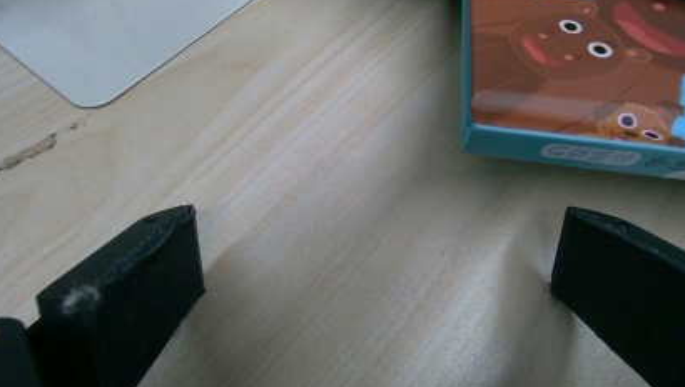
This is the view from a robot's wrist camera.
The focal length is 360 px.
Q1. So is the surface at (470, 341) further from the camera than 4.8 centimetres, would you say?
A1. Yes.

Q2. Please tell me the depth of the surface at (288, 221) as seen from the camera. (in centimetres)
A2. About 10 centimetres.

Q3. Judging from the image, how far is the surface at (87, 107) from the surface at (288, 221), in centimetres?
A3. About 8 centimetres.

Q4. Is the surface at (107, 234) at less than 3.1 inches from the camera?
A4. No.

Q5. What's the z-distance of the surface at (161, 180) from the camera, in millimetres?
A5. About 110 millimetres.

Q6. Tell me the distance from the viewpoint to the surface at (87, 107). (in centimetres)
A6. About 12 centimetres.

